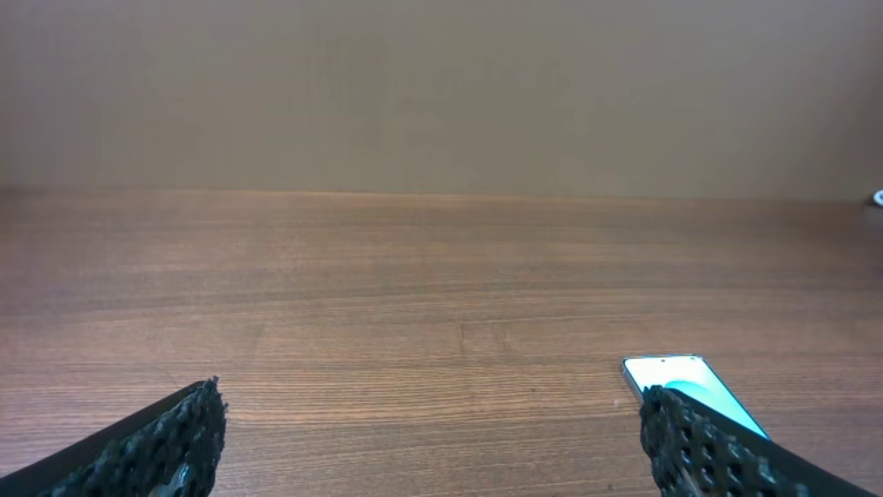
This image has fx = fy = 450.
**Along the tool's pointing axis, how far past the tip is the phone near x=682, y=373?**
About 197 millimetres along the axis.

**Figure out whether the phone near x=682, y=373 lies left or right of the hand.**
I'd say right.

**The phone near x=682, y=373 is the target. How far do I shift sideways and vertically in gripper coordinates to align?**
Move the gripper 186 millimetres to the right and 165 millimetres down.

